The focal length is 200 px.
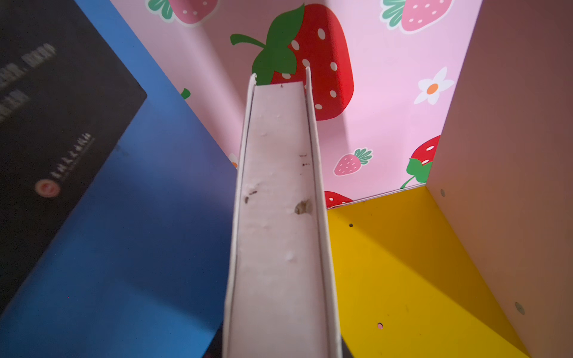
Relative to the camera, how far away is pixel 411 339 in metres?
0.224

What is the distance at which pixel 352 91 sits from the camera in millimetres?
366

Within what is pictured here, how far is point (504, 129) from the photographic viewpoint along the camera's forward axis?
16.1 centimetres

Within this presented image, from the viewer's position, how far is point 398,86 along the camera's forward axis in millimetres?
362

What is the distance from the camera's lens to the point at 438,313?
0.227m

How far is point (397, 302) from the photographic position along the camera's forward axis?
0.246 m

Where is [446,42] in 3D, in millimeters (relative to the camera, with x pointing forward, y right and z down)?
(316, 265, -215)

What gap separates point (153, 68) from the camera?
159 millimetres

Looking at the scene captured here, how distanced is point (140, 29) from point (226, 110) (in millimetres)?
155

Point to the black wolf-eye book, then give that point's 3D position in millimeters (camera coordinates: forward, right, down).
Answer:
[47,108], at (79, -92, -30)

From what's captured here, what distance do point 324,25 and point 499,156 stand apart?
26.3 cm

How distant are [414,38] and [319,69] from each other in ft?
0.486

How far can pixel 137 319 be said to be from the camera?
102mm

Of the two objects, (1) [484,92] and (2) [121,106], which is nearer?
(2) [121,106]

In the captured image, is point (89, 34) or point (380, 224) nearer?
point (89, 34)

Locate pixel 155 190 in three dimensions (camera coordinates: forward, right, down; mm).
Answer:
(130, -80, 1)

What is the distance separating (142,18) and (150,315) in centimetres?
35.1

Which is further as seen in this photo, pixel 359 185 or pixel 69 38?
pixel 359 185
